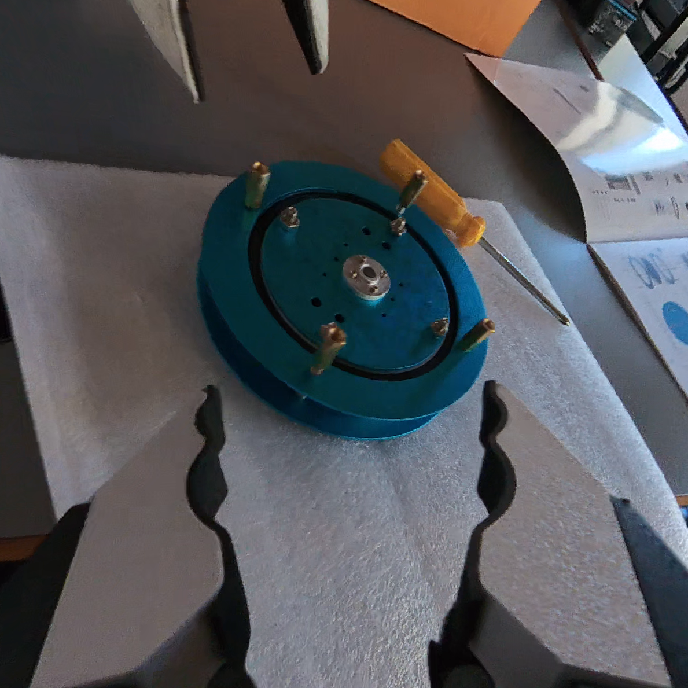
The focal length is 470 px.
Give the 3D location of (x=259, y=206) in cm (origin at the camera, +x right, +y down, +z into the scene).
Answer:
(-3.1, -4.8, 18.7)

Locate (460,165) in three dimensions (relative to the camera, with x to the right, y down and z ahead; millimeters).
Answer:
(80, -114, 338)

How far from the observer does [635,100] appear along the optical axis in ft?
1.82

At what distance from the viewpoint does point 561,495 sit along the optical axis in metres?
0.08

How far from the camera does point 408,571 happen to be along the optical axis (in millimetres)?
157

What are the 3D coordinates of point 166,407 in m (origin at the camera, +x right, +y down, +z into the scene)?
(-0.058, 0.022, 0.154)

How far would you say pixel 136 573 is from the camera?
70 millimetres

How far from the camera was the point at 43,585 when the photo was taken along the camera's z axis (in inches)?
2.70

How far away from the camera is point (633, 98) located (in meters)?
0.56

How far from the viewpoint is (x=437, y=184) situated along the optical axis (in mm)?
272

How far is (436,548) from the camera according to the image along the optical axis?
166 millimetres

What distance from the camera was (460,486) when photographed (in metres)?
0.18
